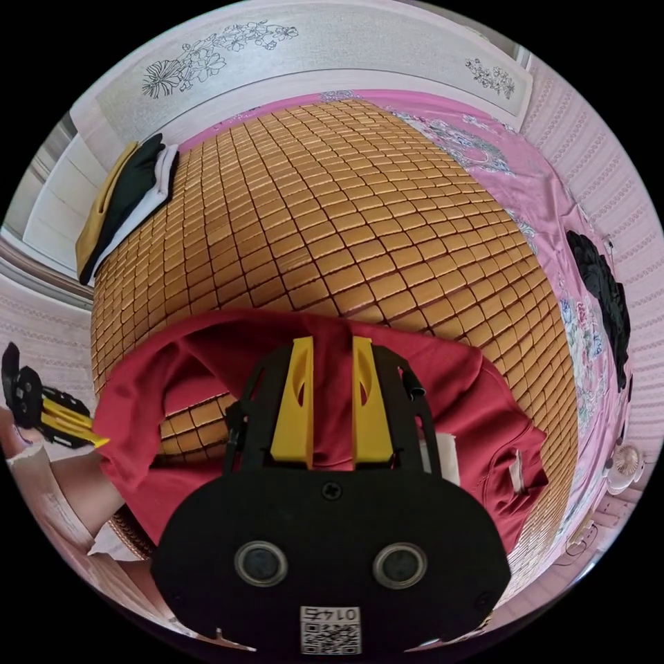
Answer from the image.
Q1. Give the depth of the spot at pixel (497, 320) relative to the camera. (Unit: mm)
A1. 162 millimetres

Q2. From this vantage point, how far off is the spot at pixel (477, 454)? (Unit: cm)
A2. 13.1 centimetres

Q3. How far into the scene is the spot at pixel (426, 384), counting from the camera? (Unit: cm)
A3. 14.5 centimetres

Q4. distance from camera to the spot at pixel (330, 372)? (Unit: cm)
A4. 14.4 centimetres

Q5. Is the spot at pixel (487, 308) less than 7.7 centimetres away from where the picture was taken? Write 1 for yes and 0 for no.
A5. 0

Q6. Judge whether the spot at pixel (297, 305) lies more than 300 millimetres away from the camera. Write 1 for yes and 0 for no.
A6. 0

